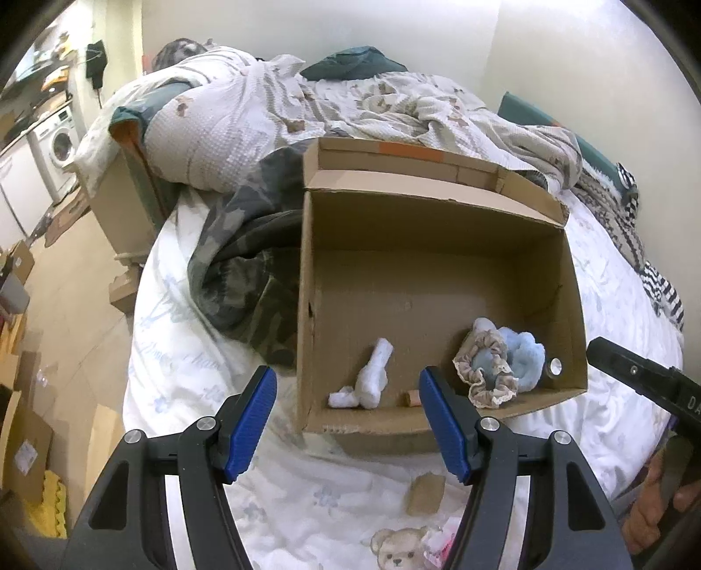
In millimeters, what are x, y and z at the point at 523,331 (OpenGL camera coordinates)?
(226, -42, -293)

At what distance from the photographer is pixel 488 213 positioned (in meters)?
0.222

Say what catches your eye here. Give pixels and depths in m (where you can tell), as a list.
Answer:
- open cardboard box [438, 206]: 0.219 m
- rumpled quilt [263, 114]: 0.436 m
- cardboard scrap [426, 493]: 0.201 m
- teddy bear [394, 553]
- bed [614, 281]
- camouflage garment [246, 281]: 0.267 m

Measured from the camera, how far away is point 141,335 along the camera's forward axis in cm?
26.3

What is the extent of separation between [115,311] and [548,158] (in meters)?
1.633

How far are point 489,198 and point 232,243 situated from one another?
29.2 centimetres

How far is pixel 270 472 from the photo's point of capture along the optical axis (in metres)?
0.198

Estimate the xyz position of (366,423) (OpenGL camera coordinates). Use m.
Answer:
(0.014, -0.092, -0.184)

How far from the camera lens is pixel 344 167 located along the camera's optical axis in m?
0.348

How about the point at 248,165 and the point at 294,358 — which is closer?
the point at 294,358

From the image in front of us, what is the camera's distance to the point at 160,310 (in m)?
0.287

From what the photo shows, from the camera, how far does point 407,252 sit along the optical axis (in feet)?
1.013

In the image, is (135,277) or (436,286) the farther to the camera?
(135,277)

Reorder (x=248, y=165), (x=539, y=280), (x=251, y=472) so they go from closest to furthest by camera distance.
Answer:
(x=251, y=472), (x=539, y=280), (x=248, y=165)

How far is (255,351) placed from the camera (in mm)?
275

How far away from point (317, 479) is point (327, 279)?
20.4 centimetres

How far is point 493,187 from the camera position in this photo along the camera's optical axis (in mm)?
365

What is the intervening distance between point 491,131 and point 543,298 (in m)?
0.709
